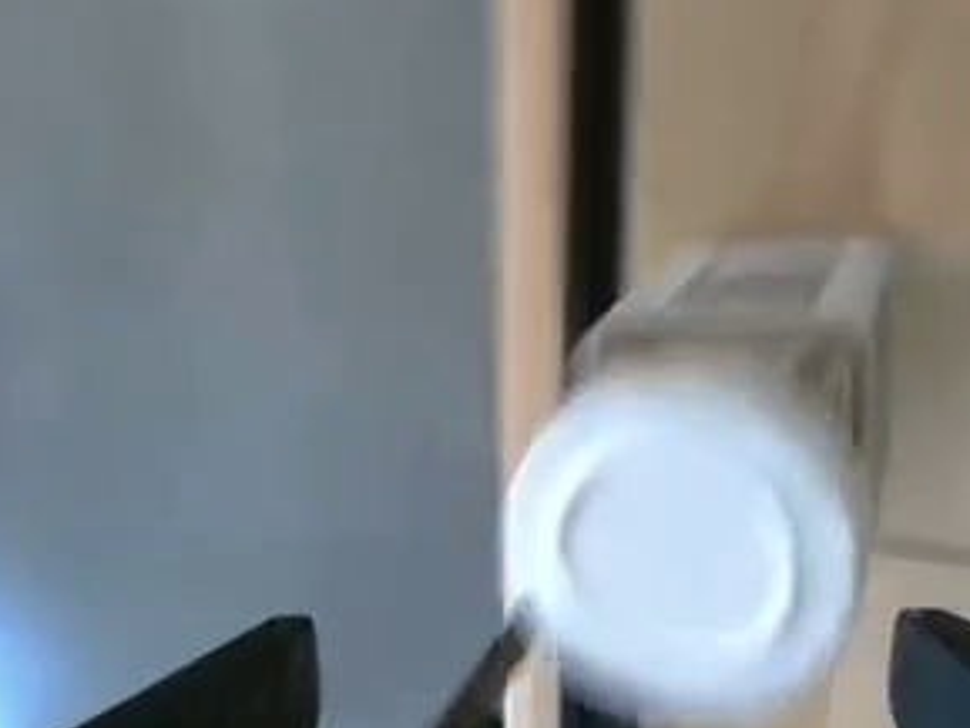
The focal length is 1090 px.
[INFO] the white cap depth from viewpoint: 12.5 cm.
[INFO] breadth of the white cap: 4.2 cm.
